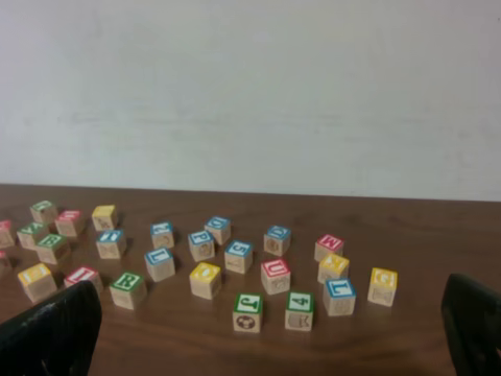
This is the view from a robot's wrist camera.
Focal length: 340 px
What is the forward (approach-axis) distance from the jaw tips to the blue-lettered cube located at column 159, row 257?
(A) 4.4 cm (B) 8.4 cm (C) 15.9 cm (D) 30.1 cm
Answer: D
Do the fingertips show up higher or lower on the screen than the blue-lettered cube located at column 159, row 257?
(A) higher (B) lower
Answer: B
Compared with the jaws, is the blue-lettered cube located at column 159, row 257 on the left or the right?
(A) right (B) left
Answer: B
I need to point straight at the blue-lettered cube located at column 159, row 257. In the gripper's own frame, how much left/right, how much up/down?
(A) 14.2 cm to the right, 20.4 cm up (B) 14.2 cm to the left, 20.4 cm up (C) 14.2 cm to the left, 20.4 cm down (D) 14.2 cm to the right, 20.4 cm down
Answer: C
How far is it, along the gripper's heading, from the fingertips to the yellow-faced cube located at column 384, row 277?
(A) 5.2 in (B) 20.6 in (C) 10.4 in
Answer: C
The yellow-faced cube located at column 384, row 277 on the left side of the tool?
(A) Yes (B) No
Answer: B
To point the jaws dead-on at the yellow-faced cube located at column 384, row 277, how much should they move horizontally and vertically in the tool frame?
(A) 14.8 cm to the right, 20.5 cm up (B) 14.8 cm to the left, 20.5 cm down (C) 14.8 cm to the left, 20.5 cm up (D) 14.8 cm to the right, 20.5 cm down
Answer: D
